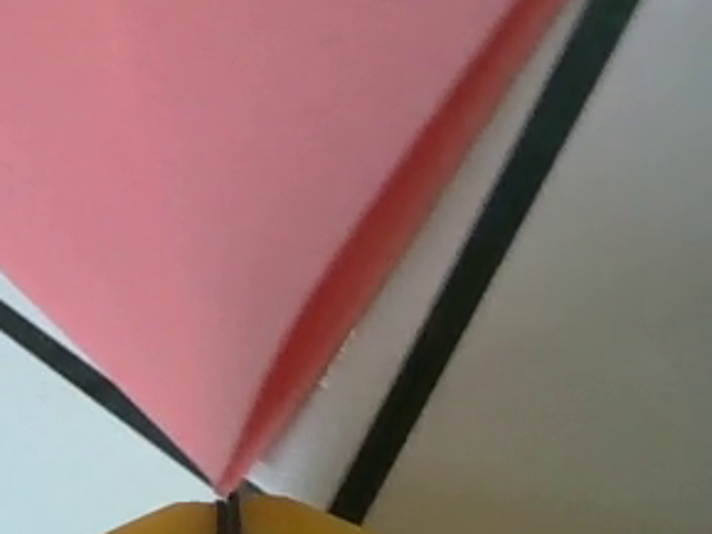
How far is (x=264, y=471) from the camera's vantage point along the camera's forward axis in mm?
107

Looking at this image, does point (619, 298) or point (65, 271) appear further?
point (65, 271)

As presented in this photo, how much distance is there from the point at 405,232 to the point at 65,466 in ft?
0.183

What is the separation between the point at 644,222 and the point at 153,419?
0.190 ft

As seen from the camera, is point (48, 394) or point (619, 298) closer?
point (619, 298)

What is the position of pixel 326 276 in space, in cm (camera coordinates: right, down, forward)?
(-0.3, 0.1, 9.7)

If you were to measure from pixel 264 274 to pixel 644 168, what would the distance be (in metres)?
0.038

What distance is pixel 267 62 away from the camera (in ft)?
0.307

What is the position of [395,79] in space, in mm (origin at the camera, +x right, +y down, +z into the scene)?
(3, -17, 89)

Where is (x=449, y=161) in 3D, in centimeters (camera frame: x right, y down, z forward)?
(0.8, -1.0, 8.9)

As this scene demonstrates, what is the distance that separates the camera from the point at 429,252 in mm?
93

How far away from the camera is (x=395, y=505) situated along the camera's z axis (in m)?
0.102

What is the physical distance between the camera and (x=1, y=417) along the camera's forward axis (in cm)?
12.1

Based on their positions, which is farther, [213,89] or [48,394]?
[48,394]

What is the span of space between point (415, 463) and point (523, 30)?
4.3cm

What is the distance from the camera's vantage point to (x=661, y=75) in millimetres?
81

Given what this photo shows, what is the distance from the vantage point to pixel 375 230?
0.308ft

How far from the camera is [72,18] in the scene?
10.1 centimetres

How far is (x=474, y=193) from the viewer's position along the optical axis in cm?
9.0
